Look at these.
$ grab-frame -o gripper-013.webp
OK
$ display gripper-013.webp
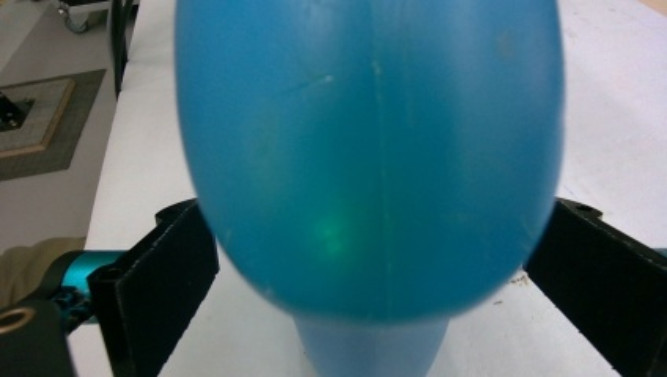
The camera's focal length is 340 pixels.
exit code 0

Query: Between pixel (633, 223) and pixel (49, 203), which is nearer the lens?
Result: pixel (633, 223)
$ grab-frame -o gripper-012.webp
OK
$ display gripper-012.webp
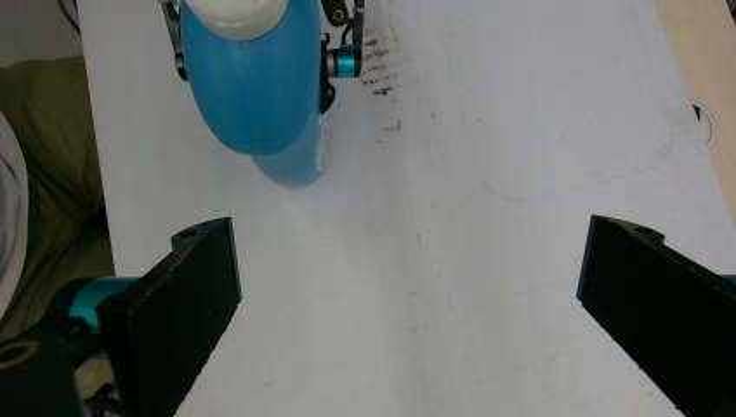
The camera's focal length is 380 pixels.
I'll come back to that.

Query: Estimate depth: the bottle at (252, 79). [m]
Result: 0.141 meters
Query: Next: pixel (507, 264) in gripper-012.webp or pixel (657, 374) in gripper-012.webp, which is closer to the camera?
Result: pixel (657, 374) in gripper-012.webp
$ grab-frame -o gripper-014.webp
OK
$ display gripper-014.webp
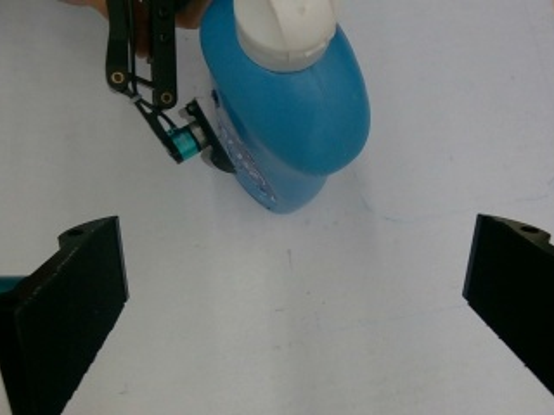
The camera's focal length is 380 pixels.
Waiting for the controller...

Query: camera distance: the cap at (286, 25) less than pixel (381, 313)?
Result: yep
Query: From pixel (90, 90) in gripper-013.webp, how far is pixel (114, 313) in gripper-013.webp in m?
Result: 1.610 meters
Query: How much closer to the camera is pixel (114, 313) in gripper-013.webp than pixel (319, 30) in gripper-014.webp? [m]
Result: 0.052 meters
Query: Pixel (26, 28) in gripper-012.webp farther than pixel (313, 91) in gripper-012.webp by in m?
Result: 0.763 meters
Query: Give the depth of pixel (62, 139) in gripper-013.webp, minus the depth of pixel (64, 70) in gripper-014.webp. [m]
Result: 0.872 meters
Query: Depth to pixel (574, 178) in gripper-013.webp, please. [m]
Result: 0.213 meters
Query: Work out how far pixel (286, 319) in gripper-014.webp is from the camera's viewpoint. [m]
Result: 0.285 meters
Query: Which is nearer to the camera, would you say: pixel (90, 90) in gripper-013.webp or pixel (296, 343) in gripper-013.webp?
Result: pixel (296, 343) in gripper-013.webp
